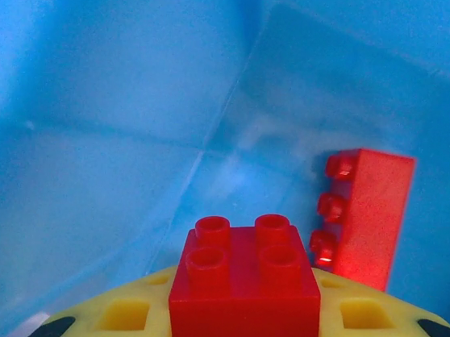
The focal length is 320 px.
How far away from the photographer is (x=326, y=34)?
0.429 feet

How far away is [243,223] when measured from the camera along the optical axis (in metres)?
0.141

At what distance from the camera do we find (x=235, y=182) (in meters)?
0.141

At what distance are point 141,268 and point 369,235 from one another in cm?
9.7

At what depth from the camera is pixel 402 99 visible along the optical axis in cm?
12.9

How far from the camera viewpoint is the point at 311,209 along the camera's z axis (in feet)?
0.449

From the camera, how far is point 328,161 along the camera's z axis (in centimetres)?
12.6

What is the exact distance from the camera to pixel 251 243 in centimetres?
7.7

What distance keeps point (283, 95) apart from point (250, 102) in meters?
0.015

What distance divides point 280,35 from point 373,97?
47 millimetres

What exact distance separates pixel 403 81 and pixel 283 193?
69 millimetres

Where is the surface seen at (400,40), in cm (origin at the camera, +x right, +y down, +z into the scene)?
(7.0, -5.1, 12.3)

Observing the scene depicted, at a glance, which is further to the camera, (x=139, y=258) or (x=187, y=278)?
(x=139, y=258)

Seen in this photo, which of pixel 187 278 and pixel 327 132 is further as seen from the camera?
pixel 327 132

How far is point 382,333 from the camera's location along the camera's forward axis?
0.055 m

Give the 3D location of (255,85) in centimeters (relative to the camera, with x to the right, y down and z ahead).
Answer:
(1.4, -3.6, 13.7)

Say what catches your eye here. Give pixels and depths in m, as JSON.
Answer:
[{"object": "red square brick", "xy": [244, 290], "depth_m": 0.057}, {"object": "long red brick", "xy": [367, 217], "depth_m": 0.105}]

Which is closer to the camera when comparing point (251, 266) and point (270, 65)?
point (251, 266)
